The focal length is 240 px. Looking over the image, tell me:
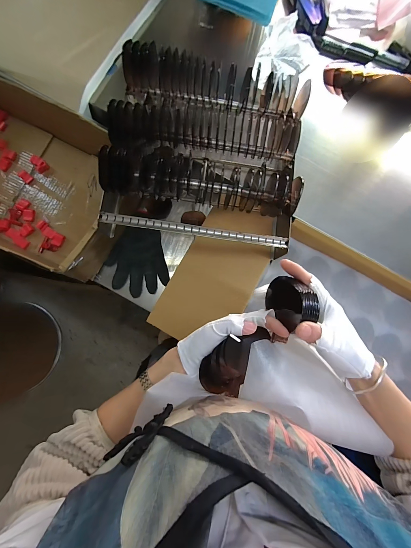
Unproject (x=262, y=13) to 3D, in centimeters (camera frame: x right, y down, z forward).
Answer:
(10.4, -48.0, 44.3)

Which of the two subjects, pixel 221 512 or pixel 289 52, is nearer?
pixel 221 512

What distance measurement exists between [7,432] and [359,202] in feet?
7.51

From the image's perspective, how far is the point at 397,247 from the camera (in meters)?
0.93

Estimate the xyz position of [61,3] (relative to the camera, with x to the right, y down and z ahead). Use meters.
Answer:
(-0.296, -0.553, 0.491)

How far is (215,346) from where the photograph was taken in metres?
0.27

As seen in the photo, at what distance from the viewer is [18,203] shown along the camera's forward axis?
552mm

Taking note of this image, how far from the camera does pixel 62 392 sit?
120.2 centimetres

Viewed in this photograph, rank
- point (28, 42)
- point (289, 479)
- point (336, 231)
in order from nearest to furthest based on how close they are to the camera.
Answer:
point (289, 479) → point (28, 42) → point (336, 231)

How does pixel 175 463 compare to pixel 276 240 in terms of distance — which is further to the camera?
pixel 276 240

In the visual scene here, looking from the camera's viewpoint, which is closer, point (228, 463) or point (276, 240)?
point (228, 463)

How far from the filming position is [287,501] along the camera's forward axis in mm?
140

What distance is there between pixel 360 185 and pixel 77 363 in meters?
1.53

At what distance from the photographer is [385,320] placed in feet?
1.65

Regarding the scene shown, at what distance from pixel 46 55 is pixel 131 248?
41.7 centimetres

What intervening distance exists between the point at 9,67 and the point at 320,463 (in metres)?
0.77

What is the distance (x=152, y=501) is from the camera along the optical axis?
155 mm

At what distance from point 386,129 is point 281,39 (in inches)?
14.24

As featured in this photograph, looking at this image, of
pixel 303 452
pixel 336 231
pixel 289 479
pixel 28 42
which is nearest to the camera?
pixel 289 479

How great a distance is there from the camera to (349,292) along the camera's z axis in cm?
50.0

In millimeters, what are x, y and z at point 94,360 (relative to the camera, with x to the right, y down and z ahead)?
(-582, 455, 1256)

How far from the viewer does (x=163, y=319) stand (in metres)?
0.44

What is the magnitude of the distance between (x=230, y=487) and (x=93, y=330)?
51.30 inches
